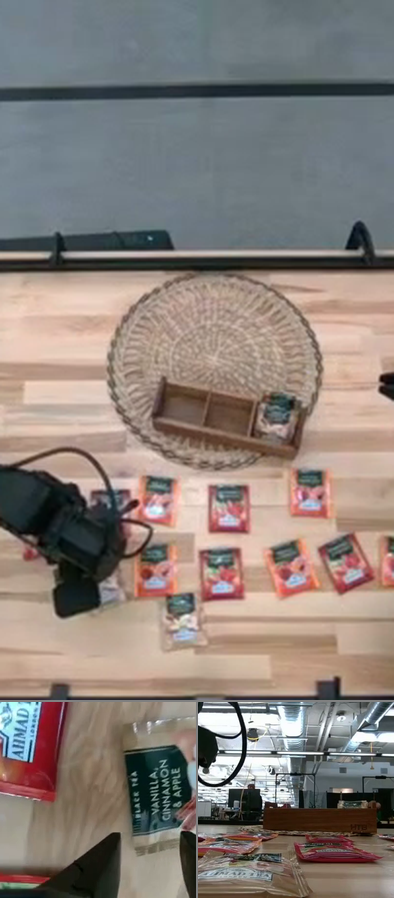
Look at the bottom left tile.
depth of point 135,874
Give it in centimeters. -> 13.8 centimeters
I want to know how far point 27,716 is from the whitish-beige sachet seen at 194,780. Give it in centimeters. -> 8.7 centimeters
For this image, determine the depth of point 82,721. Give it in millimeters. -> 110 millimeters
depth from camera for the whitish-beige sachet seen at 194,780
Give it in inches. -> 4.9 inches
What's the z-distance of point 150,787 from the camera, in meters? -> 0.123 meters
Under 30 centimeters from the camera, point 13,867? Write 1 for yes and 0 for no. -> 1
